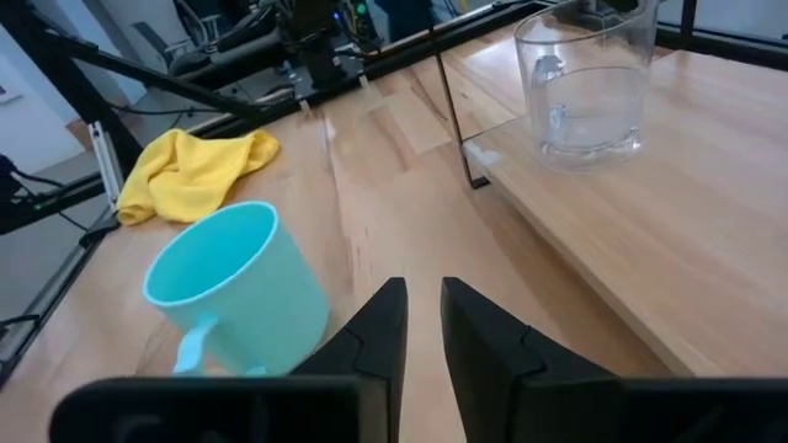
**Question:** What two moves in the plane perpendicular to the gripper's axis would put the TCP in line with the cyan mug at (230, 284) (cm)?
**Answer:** 9.4 left / 4.7 down

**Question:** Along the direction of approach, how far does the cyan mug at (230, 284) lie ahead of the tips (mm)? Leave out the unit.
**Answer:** 87

